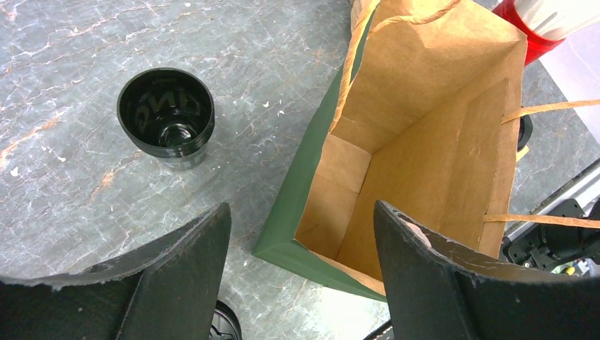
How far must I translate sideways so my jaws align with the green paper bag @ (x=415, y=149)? 12.1 cm right.
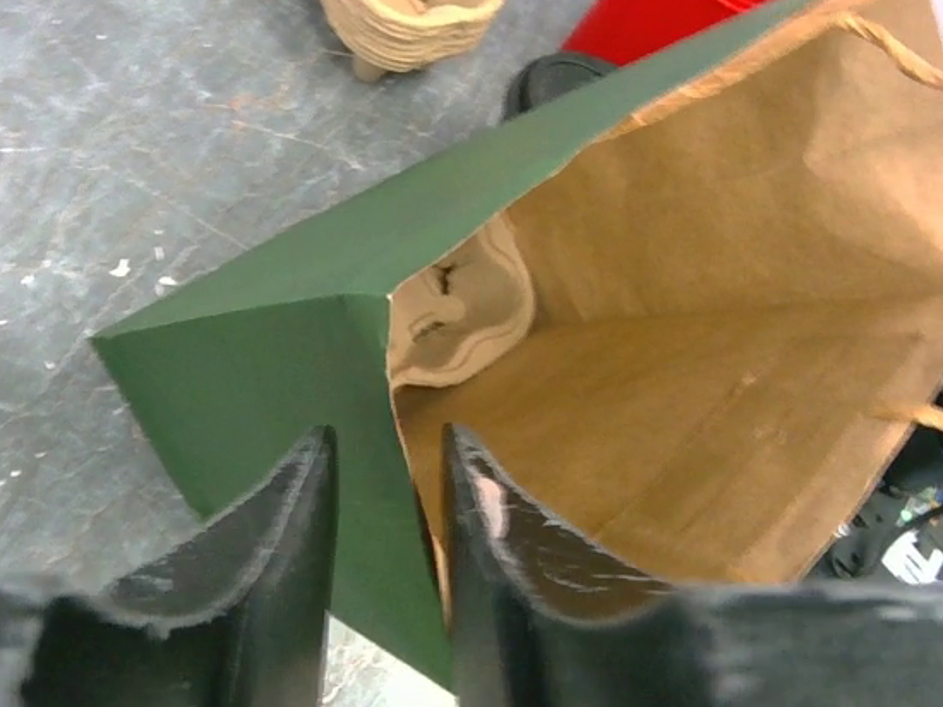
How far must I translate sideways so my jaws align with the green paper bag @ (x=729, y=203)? 13.4 cm right.
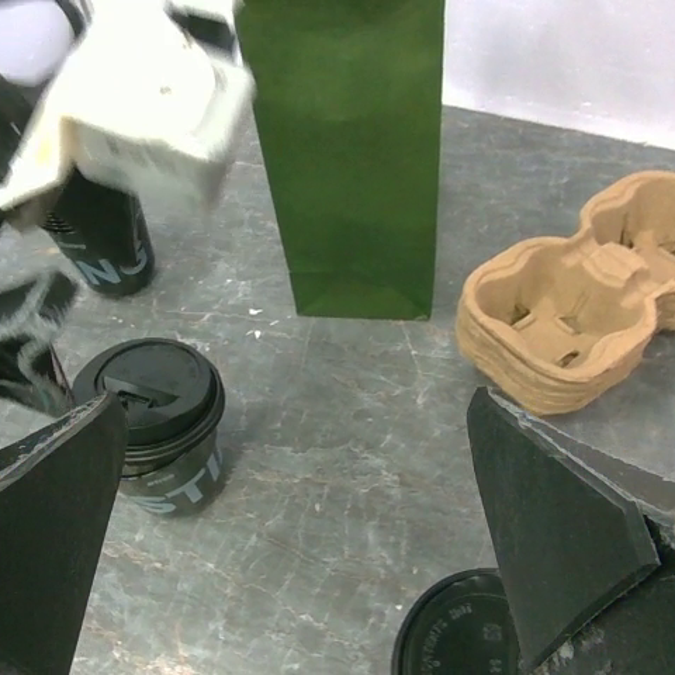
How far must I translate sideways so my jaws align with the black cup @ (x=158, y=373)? 8.2 cm left.
